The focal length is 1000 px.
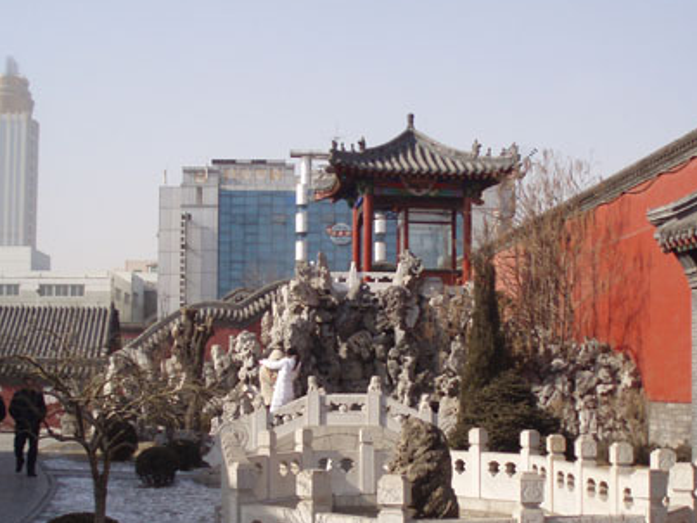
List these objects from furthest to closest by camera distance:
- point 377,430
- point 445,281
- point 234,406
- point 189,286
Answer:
1. point 189,286
2. point 445,281
3. point 234,406
4. point 377,430

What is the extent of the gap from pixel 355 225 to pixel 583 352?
8992 mm

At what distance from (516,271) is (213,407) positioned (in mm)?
8010

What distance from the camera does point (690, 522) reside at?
8252 mm

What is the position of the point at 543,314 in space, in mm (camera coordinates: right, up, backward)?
(4590, -1242, -23354)

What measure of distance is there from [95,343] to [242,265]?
27135 mm

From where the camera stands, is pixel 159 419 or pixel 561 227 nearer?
pixel 159 419

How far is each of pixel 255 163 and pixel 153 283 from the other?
35.9 ft

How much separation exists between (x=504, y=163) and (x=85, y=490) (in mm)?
15088

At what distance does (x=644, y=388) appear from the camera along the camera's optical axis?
782 inches

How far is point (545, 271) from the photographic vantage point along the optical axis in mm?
23406

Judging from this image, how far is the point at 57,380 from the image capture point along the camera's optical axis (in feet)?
24.8

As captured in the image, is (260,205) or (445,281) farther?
(260,205)

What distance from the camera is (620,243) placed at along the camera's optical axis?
21269 mm

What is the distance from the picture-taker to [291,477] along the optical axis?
1300 centimetres

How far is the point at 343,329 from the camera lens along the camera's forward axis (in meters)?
23.5

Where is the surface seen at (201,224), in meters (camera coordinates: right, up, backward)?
(-8.49, 2.13, -57.85)

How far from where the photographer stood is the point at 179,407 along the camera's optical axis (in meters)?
20.5

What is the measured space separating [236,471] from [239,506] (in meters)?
0.29

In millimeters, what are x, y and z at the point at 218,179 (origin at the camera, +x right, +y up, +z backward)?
(-7628, 4810, -59042)

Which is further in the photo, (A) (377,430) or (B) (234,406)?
(B) (234,406)

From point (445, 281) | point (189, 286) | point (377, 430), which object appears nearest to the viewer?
point (377, 430)

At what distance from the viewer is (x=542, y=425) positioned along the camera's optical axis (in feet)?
53.9
